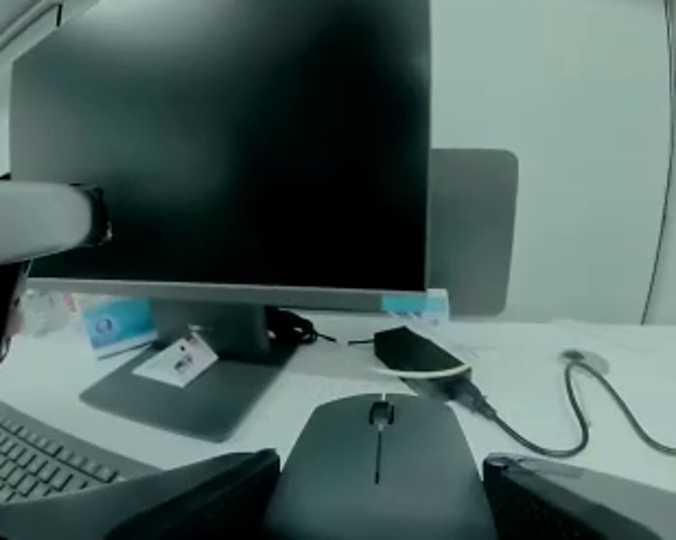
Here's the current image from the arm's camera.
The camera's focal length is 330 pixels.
which of point column 97, row 173 and point column 576, row 71 does the camera see from farther away
Answer in a sentence.
=> Measured from the camera, the farther of point column 97, row 173 and point column 576, row 71 is point column 576, row 71.
I'm wondering how far point column 329, row 298 is from point column 576, row 71. (Unit: centimetres) Roughly is fine. Answer in a sentence.
=> A straight line from point column 576, row 71 to point column 329, row 298 would be 70 cm long.
For point column 329, row 298 and point column 493, row 337, which is farther from the camera? Answer in a sentence.
=> Ranking point column 329, row 298 and point column 493, row 337 by depth, the farther comes out as point column 493, row 337.
which one is more distant point column 211, row 62 or point column 633, row 263
Answer in a sentence.
=> When point column 211, row 62 and point column 633, row 263 are compared by camera distance, the farther is point column 633, row 263.
How far does the camera sit from point column 353, row 31, in centimetres? Roughly is fine. Answer in a sentence.
=> The estimated depth of point column 353, row 31 from the camera is 20 cm.
